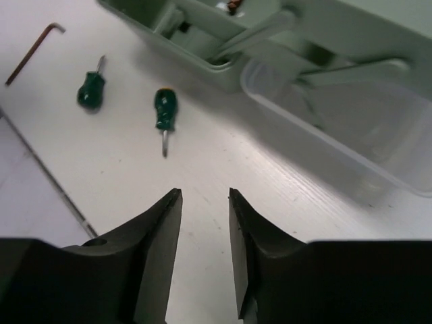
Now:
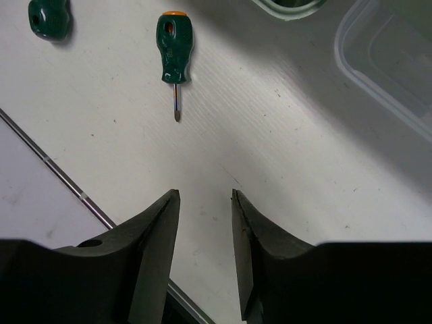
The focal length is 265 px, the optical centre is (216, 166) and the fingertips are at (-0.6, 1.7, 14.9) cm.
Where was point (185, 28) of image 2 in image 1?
[171, 96]
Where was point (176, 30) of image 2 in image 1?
[166, 96]
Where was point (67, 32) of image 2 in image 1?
[97, 105]
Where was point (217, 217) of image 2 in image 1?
[192, 233]
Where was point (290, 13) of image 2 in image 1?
[219, 69]
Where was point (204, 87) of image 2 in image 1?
[184, 133]
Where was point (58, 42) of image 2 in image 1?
[90, 110]
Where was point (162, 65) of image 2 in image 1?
[156, 119]
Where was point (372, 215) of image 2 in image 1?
[312, 220]
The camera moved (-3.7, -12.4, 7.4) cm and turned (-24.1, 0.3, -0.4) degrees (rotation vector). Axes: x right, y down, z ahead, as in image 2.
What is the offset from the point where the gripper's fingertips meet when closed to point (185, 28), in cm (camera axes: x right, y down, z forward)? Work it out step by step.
In image 1: (171, 96)
Lens distortion: small
Corrected for the turn = (171, 96) rotated by (24.1, -0.3, 0.4) degrees = (160, -48)
Shift in y = -48 - 28 = -76 px
Pixels from centre = -48 - 166 = -214 px
Depth = (focal length * move down - pixels from centre * move ahead) / shift = (265 * (-12.4) - (-214) * 7.4) / (-76) = (-3286 - (-1583.6)) / (-76) = -1702.4 / (-76) = 22.4 cm
Right of the camera = (x - centre x) * depth / focal length = (185 - 216) * 22.4 / 265 = -2.6 cm
Down from the camera = (y - centre y) * depth / focal length = (28 - 166) * 22.4 / 265 = -11.7 cm
From the fingertips = (right, down, depth) - fingertips = (-2.6, -11.7, 22.4) - (-0.6, 1.7, 14.9) = (-2.0, -13.4, 7.5) cm
Between the fingers? no
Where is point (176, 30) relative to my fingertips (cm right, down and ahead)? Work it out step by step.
In image 1: (166, 96)
Lens distortion: small
Corrected for the turn = (166, 96) rotated by (24.1, -0.3, 0.4) degrees = (153, -48)
Shift in y = -48 - 30 = -78 px
Pixels from centre = -48 - 166 = -214 px
Depth = (focal length * move down - pixels from centre * move ahead) / shift = (265 * (-12.4) - (-214) * 7.4) / (-78) = (-3286 - (-1583.6)) / (-78) = -1702.4 / (-78) = 21.8 cm
Right of the camera = (x - centre x) * depth / focal length = (176 - 216) * 21.8 / 265 = -3.3 cm
Down from the camera = (y - centre y) * depth / focal length = (30 - 166) * 21.8 / 265 = -11.2 cm
From the fingertips = (right, down, depth) - fingertips = (-3.3, -11.2, 21.8) - (-0.6, 1.7, 14.9) = (-2.7, -12.9, 6.9) cm
Between the fingers? no
